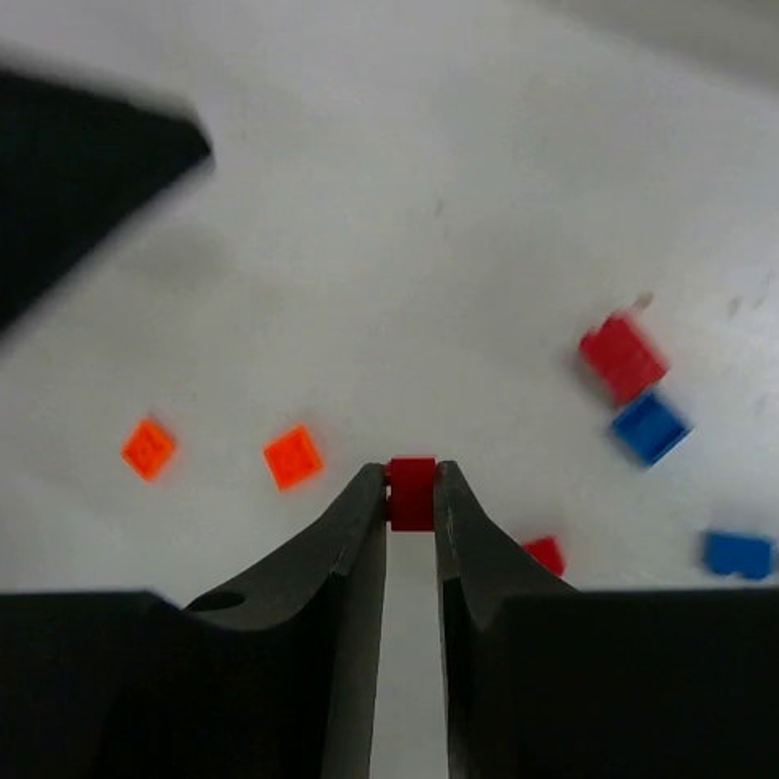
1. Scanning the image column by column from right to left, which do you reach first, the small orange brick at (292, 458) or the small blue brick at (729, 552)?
the small blue brick
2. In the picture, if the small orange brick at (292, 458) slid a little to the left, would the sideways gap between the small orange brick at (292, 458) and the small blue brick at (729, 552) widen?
yes
